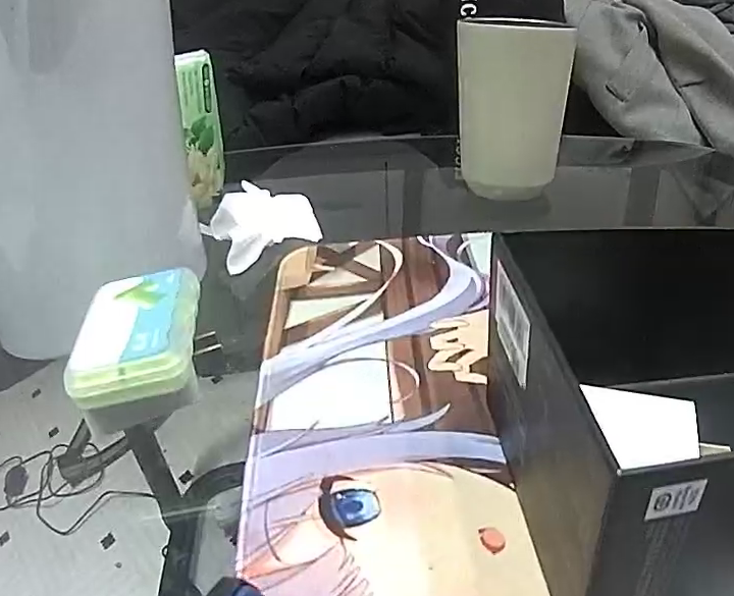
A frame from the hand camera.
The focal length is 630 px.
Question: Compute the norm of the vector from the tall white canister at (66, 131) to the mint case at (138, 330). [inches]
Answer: 4.5in.

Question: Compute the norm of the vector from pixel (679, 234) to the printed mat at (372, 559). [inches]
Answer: 6.2in.

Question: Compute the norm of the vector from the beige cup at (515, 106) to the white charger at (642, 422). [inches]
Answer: 11.3in.

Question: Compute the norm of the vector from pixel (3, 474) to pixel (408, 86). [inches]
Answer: 29.6in.

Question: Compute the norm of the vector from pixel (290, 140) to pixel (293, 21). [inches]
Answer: 12.6in.

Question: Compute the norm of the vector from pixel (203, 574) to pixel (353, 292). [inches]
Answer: 7.0in.

